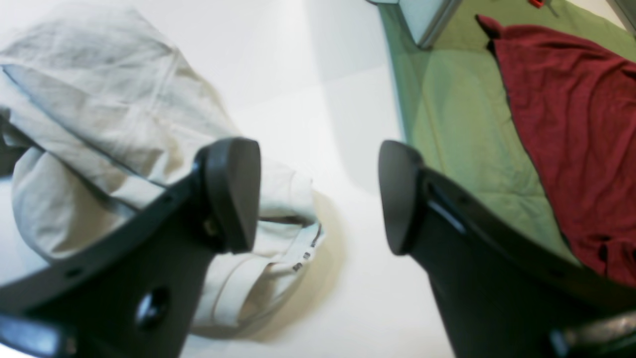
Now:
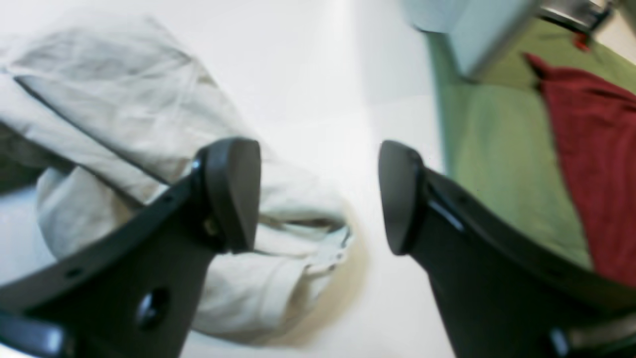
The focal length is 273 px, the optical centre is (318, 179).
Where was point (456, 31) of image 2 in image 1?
[406, 1]
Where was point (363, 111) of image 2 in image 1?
[318, 89]
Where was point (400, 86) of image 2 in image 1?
[354, 61]
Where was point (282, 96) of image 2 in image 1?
[234, 83]
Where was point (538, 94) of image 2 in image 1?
[491, 54]
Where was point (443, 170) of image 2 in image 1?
[401, 138]
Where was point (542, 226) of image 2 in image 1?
[500, 180]
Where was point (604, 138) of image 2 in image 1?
[559, 89]
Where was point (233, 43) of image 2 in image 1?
[180, 35]
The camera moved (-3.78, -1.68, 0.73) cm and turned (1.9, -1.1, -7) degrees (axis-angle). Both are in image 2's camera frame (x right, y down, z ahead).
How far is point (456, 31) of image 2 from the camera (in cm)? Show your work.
In image 1: (406, 1)
Lens distortion: small
With the camera's turn undone = (406, 1) rotated by (-1.9, 1.1, 7) degrees = (430, 25)
Shift in x = 430 - 456 = -26 px
Pixels from centre = 430 - 318 = 112 px
Depth = (focal length × move right - pixels from centre × move ahead) / shift = (273 × (-3.78) - 112 × 0.73) / (-26) = (-1031.94 - 81.76) / (-26) = -1113.7 / (-26) = 42.8 cm
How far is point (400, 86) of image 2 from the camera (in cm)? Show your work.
In image 1: (354, 61)
Lens distortion: small
With the camera's turn undone = (354, 61) rotated by (-1.9, 1.1, 7) degrees = (372, 77)
Shift in x = 372 - 400 = -28 px
Pixels from centre = 372 - 318 = 54 px
Depth = (focal length × move right - pixels from centre × move ahead) / shift = (273 × (-3.78) - 54 × 0.73) / (-28) = (-1031.94 - 39.42) / (-28) = -1071.36 / (-28) = 38.3 cm
